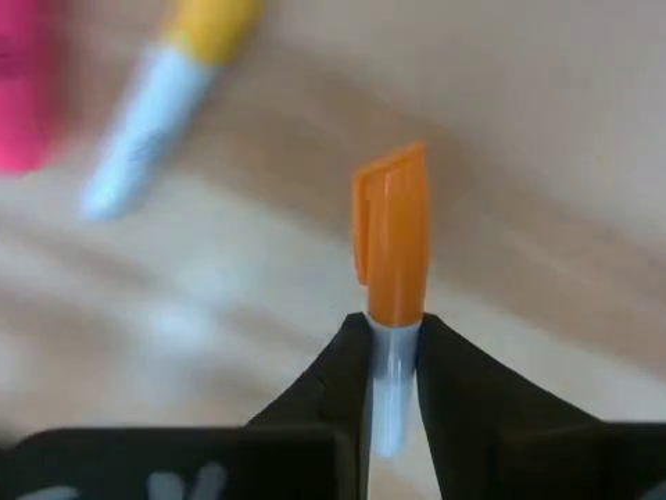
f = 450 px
1. Which is nearer to the camera, would you say: point <586, 89> or point <290, 252>?
A) point <290, 252>
B) point <586, 89>
B
2. What depth would a depth sensor at the camera report for point <342, 110>?
A) 99 mm
B) 28 mm
C) 53 mm
A
3. what depth is point <157, 249> at
A) 184 mm
B) 124 mm
C) 405 mm
D) 273 mm
B
4. Tell me the distance from the viewpoint to point <53, 409>.
A) 164 mm
B) 268 mm
A
5. Depth reading at point <629, 234>?
A) 70 mm
B) 165 mm
C) 45 mm
D) 107 mm
D
6. Could you work out the distance between point <53, 409> and point <290, 252>?
A) 176 mm
B) 115 mm
B
7. Let me check the distance from point <342, 110> to point <629, 234>.
A) 53 mm
B) 109 mm
C) 76 mm
D) 156 mm
C
